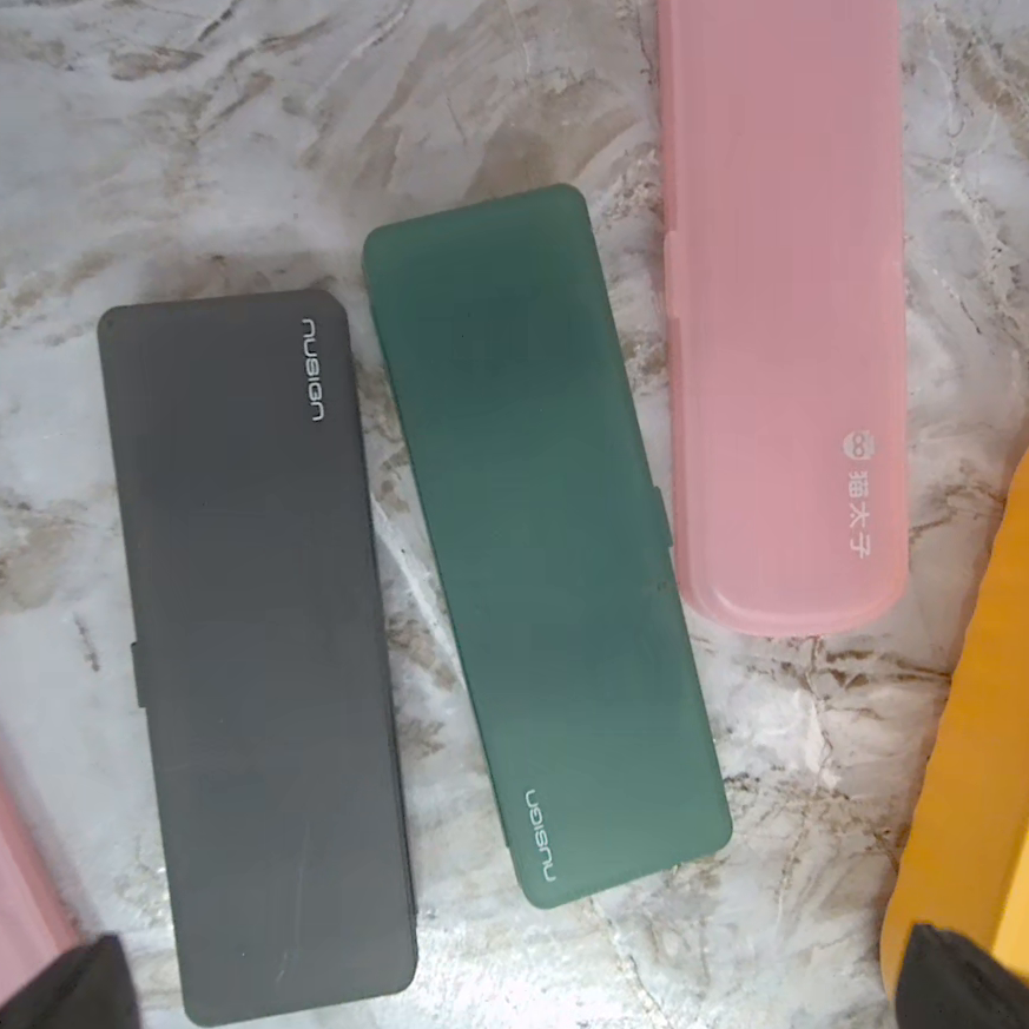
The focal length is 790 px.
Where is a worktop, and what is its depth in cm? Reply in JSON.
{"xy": [255, 37], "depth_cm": 24.5}
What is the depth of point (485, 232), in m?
0.23
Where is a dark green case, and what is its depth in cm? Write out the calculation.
Location: (536, 539)
Opposite edges: (465, 207), (637, 879)
Apparent span = √((637 − 465)² + (879 − 207)²) = 694 px
Physical span ≈ 19.5 cm
Distance = focal length × physical span / apparent span = 790 × 19.5 / 694 = 22.2 cm
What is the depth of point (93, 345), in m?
0.24
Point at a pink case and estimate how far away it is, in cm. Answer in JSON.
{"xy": [783, 257], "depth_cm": 25.1}
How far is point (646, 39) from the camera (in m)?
0.26
